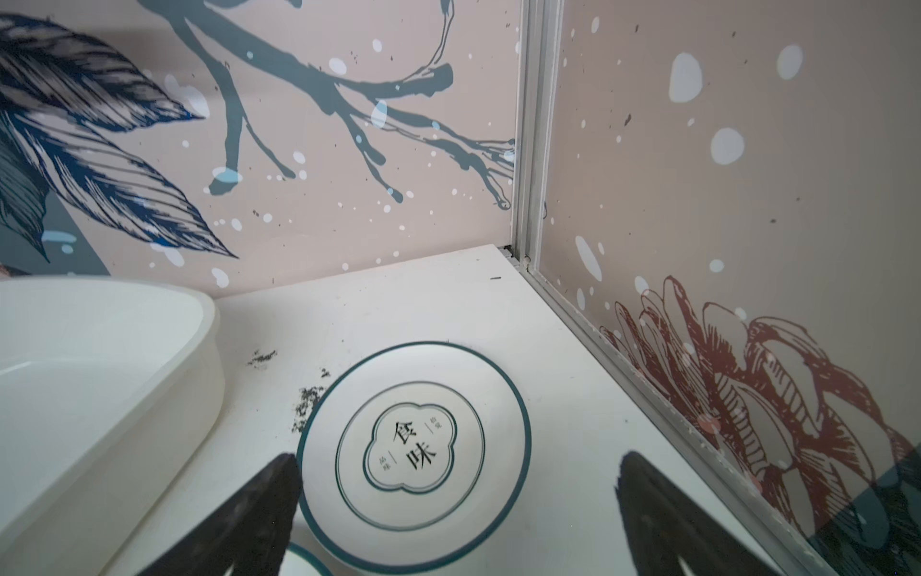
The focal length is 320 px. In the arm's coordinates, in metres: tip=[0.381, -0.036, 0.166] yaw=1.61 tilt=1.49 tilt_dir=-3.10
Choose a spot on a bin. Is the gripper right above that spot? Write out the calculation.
Bin: pixel (100, 359)
Spot straight below the gripper: below the picture
Offset right in the picture ≈ -0.375 m
Offset up in the picture ≈ 0.200 m
Picture right, in the arm's axes = (cos(yaw), sin(yaw)) = (cos(1.61), sin(1.61)) = (-0.039, 0.999)
Picture up, in the arm's axes = (-sin(yaw), cos(yaw)) = (-0.999, -0.039)
Move = offset right · picture right + offset up · picture up = -0.375 · (-0.039, 0.999) + 0.200 · (-0.999, -0.039) = (-0.185, -0.382) m
New position = tip + move = (0.381, -0.036) + (-0.185, -0.382) = (0.196, -0.418) m
Length of the move = √((-0.185)² + (-0.382)²) = 0.424 m
Lined up (within 0.02 m)? 0.424 ≥ 0.02, so no
